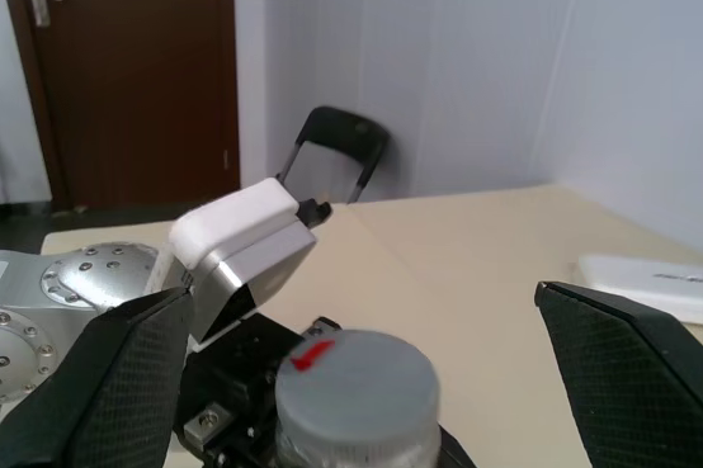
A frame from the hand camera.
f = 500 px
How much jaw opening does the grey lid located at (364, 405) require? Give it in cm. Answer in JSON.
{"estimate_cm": 4.7}
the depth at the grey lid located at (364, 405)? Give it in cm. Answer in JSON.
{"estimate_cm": 14.0}
